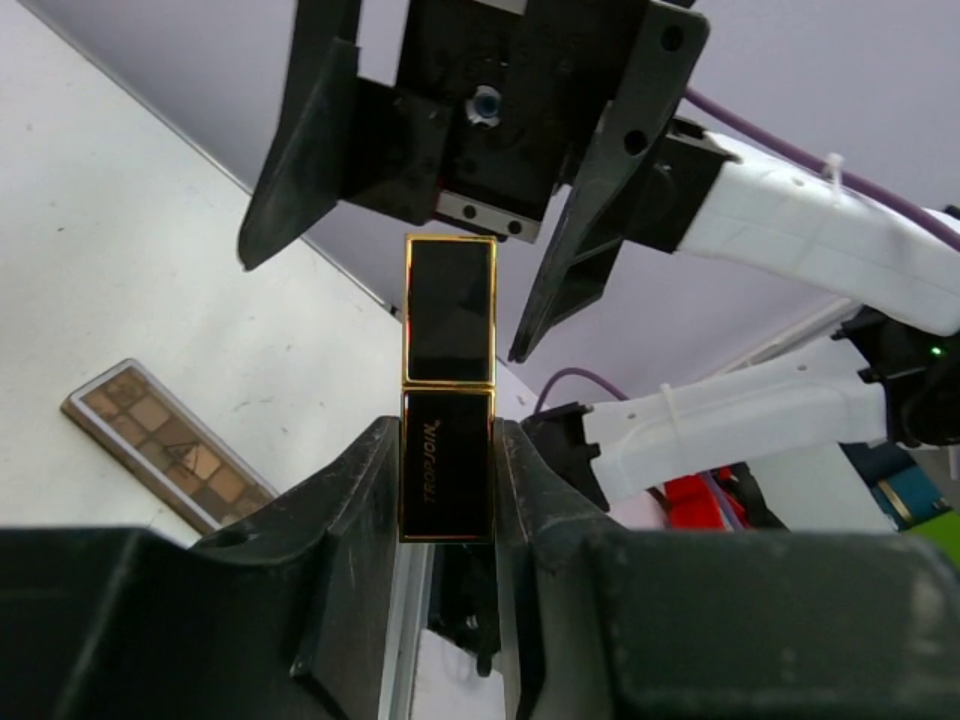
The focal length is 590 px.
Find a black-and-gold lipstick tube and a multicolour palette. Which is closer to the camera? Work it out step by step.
Black-and-gold lipstick tube: pixel (447, 398), depth ≈ 13.8 cm
Multicolour palette: pixel (125, 408), depth ≈ 34.0 cm
Comparison: 13.8 < 34.0
Closer: black-and-gold lipstick tube
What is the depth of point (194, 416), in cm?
37.3
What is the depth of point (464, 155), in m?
0.24
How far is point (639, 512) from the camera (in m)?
0.78
